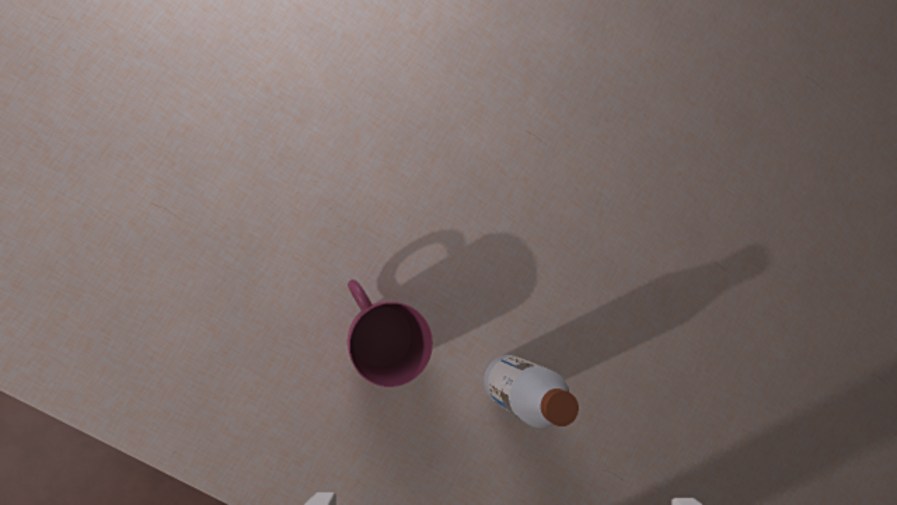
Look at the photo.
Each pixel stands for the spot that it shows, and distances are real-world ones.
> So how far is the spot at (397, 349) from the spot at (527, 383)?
14.7 centimeters
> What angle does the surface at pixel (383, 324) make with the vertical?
90 deg
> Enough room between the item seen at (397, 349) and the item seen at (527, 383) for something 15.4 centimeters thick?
No
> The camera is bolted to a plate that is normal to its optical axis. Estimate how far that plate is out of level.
14 deg
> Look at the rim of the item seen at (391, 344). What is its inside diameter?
7.5 centimeters
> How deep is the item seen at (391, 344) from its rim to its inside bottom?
7.0 centimeters
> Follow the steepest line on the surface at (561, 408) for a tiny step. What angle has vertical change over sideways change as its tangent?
0 deg
